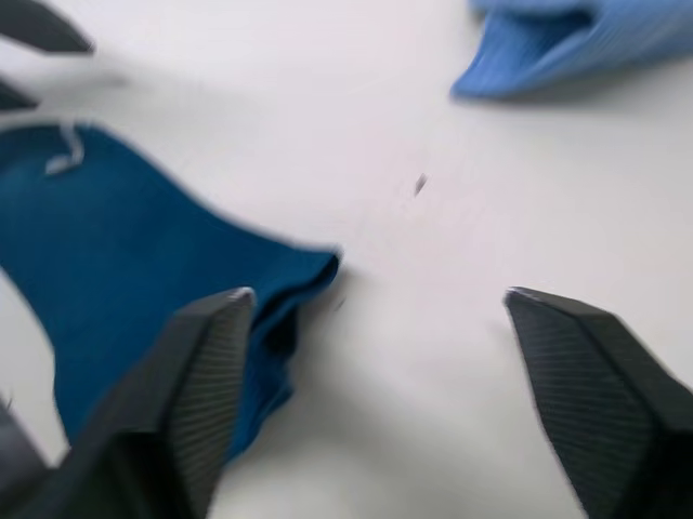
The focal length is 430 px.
What's the distance from my viewpoint to pixel (x=393, y=345)? Reply in plain English. Roughly 14.1cm.
What's the depth to pixel (x=593, y=422)? Reply in plain English. 6.8cm, roughly.
Based on this photo, what's the distance between pixel (x=393, y=345) and pixel (x=22, y=426)? Reply in plain English. 14.1cm or so.
How distant is pixel (x=593, y=422) from pixel (x=609, y=338)? Reply in plain English. About 1.4cm, straight-line.
